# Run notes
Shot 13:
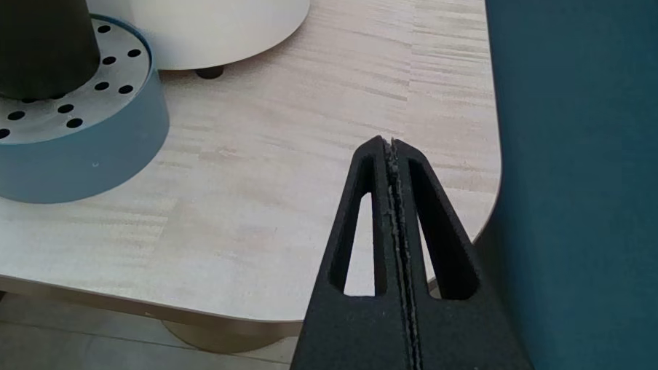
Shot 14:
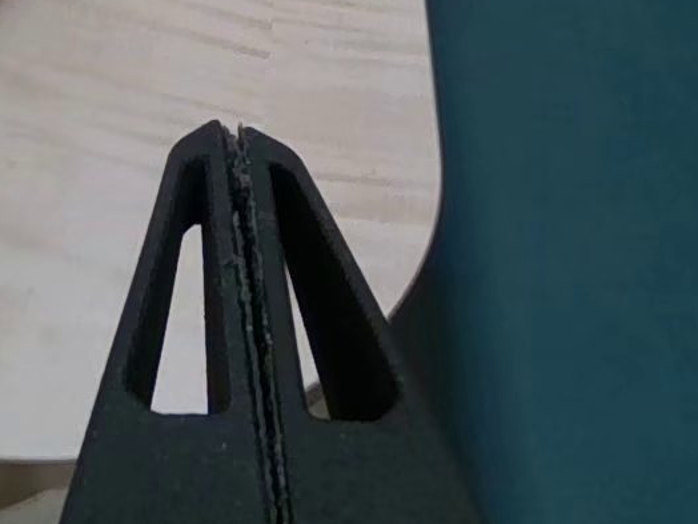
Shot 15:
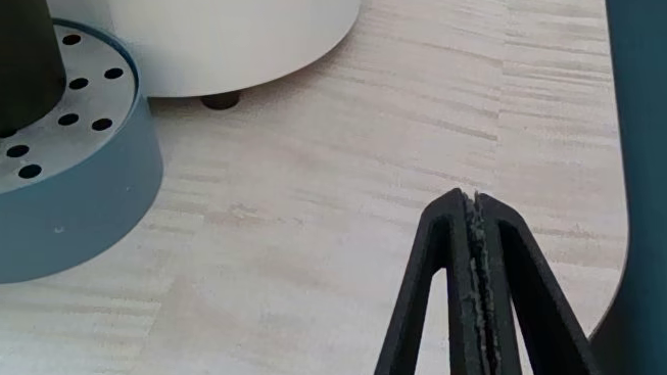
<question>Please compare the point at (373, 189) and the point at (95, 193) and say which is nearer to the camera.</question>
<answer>Pretty sure it's the point at (95, 193).</answer>
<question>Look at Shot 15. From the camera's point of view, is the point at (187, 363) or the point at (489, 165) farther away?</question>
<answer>I think the point at (489, 165).</answer>
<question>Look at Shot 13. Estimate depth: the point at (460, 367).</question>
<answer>Roughly 0.068m.</answer>
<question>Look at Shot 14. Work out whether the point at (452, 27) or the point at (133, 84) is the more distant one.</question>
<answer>The point at (452, 27) is the farther one.</answer>
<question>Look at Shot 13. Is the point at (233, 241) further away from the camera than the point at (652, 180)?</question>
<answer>no</answer>
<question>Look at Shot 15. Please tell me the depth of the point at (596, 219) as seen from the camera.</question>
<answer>Around 0.320m.</answer>
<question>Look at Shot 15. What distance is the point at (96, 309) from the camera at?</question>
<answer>Close to 0.274m.</answer>
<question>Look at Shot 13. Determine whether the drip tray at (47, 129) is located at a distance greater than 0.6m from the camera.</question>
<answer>no</answer>
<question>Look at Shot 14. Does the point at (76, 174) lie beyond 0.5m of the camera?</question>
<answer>no</answer>
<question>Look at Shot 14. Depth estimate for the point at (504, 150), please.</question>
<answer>Looks like 0.781m.</answer>
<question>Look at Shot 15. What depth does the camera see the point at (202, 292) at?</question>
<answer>Looks like 0.281m.</answer>
